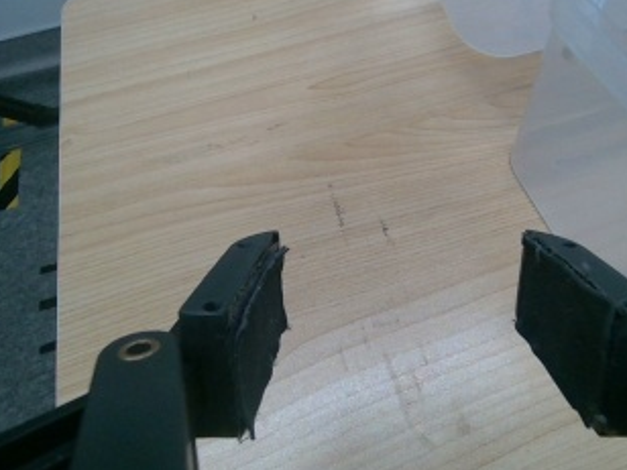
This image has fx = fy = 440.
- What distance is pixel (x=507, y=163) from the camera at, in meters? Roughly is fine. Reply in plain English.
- In camera coordinates, pixel (x=507, y=163) has a depth of 0.24 meters.
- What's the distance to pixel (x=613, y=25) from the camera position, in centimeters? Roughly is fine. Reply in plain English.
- Looking through the camera, pixel (x=613, y=25) is about 14 centimeters away.
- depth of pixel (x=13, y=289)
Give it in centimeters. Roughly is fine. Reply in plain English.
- In this image, the depth of pixel (x=13, y=289) is roughly 95 centimeters.
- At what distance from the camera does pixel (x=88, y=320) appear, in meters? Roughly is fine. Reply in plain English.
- Along the camera's viewing axis, pixel (x=88, y=320) is 0.23 meters out.
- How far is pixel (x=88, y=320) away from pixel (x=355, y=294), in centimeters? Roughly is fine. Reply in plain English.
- In the real scene, pixel (x=88, y=320) and pixel (x=355, y=294) are separated by 13 centimeters, point to point.
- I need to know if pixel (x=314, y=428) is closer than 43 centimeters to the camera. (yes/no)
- yes
